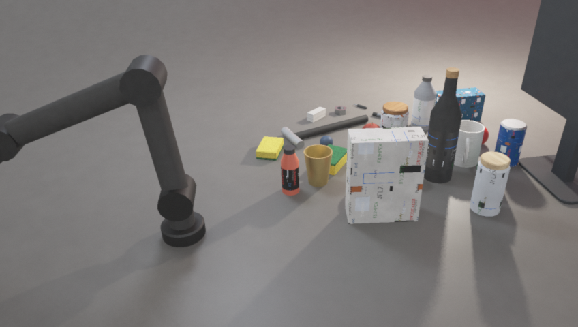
<question>Checking: how far is the box at pixel (x=384, y=174) from my camera right now? Use a full sentence.</question>
<answer>In camera coordinates, the box at pixel (x=384, y=174) has a depth of 1.05 m.</answer>
<question>Is the can at pixel (x=511, y=139) less than 2 m from the camera? (yes/no)</question>
<answer>yes</answer>
<question>How far would I have to move to get from pixel (x=170, y=129) to the can at pixel (x=511, y=139) in a straight line? Use a full sentence.</question>
<answer>The straight-line distance between pixel (x=170, y=129) and the can at pixel (x=511, y=139) is 0.89 m.</answer>
<question>Determine whether the mug at pixel (x=469, y=144) is positioned at a distance of less than 2 m from the camera. (yes/no)</question>
<answer>yes</answer>
<question>Depth of the sponge at pixel (x=270, y=148) from the viewer? Use a full sentence.</question>
<answer>In this image, the depth of the sponge at pixel (x=270, y=148) is roughly 1.39 m.</answer>
<question>Tell me how far into the scene pixel (x=170, y=129) sits, measured from the camera. Use a full sentence.</question>
<answer>The distance between the lens and pixel (x=170, y=129) is 0.95 m.</answer>
<question>Where along the depth axis is pixel (x=480, y=315), counting from the camera? Use a full sentence.</question>
<answer>Pixel (x=480, y=315) lies at roughly 0.87 m from the camera.</answer>
<question>Tell me how far into the scene pixel (x=405, y=129) sits, measured from the camera. Use a full sentence.</question>
<answer>Seen from the camera, pixel (x=405, y=129) lies at a depth of 1.05 m.</answer>
